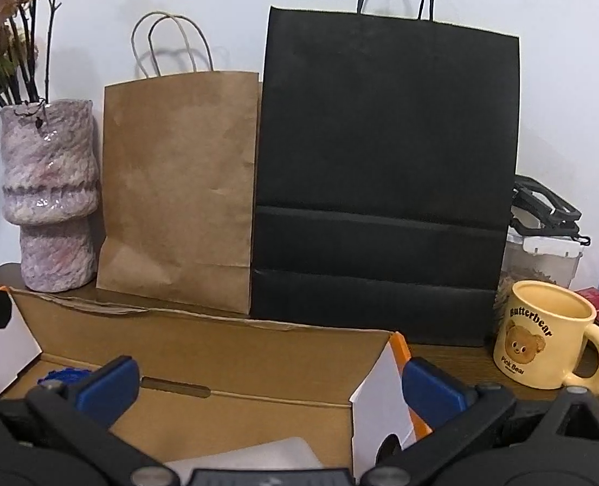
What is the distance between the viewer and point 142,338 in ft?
0.94

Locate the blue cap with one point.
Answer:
[59, 374]

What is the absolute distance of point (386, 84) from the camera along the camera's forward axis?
1.134 feet

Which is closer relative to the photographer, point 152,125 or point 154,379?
point 154,379

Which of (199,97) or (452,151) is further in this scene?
(199,97)

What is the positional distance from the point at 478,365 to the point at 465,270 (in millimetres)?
95

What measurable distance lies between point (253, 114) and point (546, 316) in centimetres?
35.2

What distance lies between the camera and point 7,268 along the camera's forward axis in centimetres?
49.8

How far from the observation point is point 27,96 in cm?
39.4

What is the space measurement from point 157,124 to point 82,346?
0.847ft

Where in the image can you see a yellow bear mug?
[548,342]

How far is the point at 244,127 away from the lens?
0.42 metres

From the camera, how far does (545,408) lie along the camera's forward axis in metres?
0.08

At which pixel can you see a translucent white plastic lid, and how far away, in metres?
[249,456], 0.163 metres

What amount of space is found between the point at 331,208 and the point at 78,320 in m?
0.24

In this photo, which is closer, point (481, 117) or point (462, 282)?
point (481, 117)

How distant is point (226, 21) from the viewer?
43.5cm

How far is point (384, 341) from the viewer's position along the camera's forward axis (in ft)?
0.89

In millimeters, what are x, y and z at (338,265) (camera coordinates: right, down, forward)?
(38, 22, 387)

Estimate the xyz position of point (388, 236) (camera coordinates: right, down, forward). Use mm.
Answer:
(85, -6, 376)
